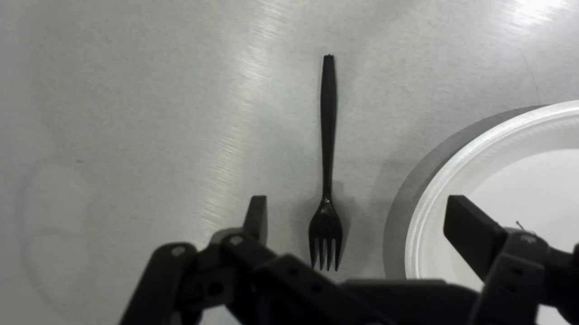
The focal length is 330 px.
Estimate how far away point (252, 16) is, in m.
0.25
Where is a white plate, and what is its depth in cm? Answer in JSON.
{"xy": [513, 169], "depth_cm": 24.3}
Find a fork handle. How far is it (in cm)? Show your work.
Pixel: (328, 99)
Edges: (328, 54), (328, 199)
Size in pixels = 199 - 54 = 145 px
True size ≈ 11.1 cm
Distance from the camera = focal length * true size / size in pixels = 330 * 11.1 / 145 = 25.3 cm
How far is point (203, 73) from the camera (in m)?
0.26
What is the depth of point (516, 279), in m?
0.09
